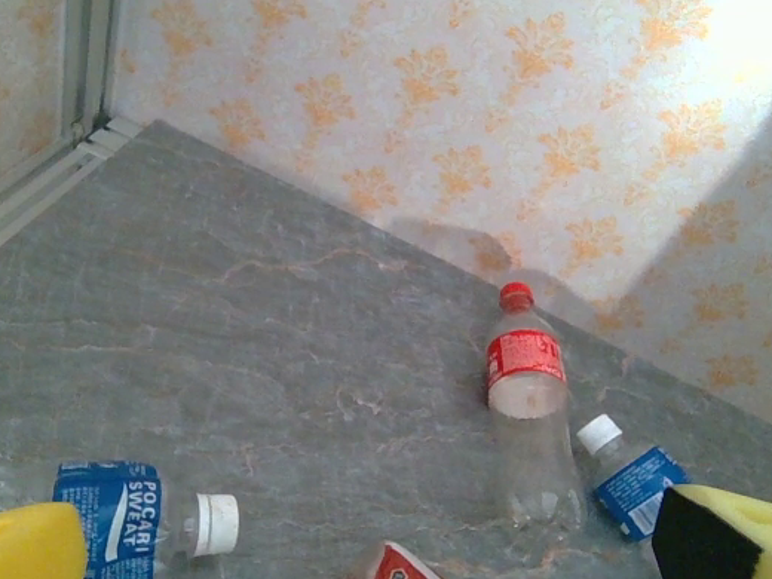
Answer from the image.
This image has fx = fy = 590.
Question: Which way in the image should the blue-labelled bottle seen at [115, 527] be dragged so it ends up nearer the red-capped bottle seen at [529, 389], right or left?
Answer: right

Question: If I nudge the blue-labelled bottle seen at [115, 527] horizontally to decrease its separation from the gripper, does it move left or right?
Answer: right

Question: From the camera's view, which side of the red-capped bottle seen at [529, 389], right or left, is nearer to the gripper?
Answer: left

Question: When painting this scene from back to front, would the red-capped bottle seen at [529, 389] be painted before the blue-labelled bottle seen at [115, 527]?
Answer: yes

